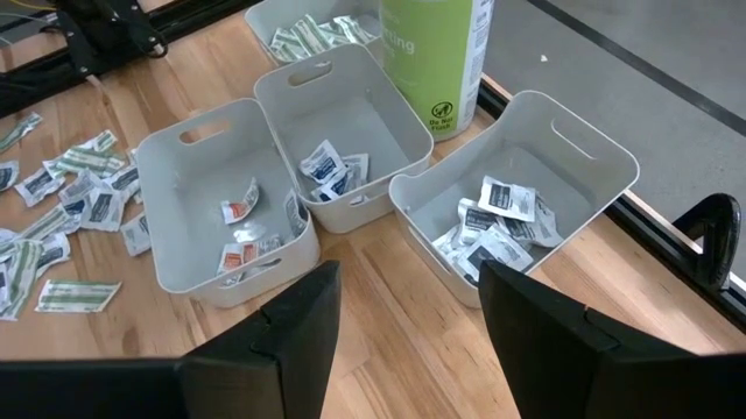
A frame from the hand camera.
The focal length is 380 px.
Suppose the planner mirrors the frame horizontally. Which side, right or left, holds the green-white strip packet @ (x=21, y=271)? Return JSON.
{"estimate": "right"}
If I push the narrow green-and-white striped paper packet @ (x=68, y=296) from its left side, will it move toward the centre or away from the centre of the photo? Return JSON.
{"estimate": "toward the centre"}
